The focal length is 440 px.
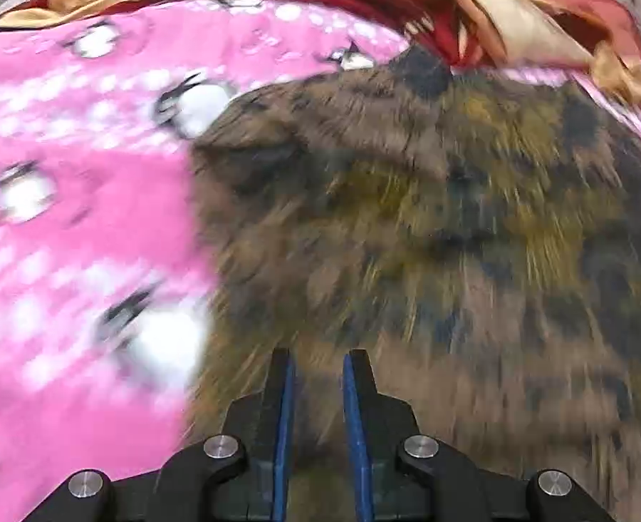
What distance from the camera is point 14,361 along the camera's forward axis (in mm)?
151

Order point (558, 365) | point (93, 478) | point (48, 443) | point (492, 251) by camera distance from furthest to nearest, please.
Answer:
point (492, 251) > point (558, 365) > point (48, 443) > point (93, 478)

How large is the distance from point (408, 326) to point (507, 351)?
5.6 cm

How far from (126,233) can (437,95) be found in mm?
201

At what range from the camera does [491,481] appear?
0.073 m

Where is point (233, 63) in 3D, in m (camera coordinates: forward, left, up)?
(0.256, 0.055, 0.126)

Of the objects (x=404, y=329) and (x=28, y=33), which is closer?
(x=404, y=329)

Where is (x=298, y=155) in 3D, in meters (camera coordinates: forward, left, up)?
(0.223, 0.012, 0.055)

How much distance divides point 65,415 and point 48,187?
12.3 centimetres

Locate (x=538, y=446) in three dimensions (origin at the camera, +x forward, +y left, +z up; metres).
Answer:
(0.177, -0.104, -0.088)

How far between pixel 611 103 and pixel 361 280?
34.8 centimetres

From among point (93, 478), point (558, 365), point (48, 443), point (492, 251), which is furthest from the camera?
point (492, 251)

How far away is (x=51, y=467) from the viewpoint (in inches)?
5.29

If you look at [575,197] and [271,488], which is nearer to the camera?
[271,488]

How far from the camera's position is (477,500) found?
6.4 centimetres

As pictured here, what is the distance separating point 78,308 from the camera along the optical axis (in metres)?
0.174

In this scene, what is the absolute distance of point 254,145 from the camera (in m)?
0.220

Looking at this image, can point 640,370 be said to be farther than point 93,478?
Yes

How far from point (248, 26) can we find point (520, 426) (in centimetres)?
30.1

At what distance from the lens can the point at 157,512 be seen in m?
0.060

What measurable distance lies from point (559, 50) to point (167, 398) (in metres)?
0.441

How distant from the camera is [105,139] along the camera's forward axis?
22.8 centimetres

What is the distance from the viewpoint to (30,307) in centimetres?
16.6
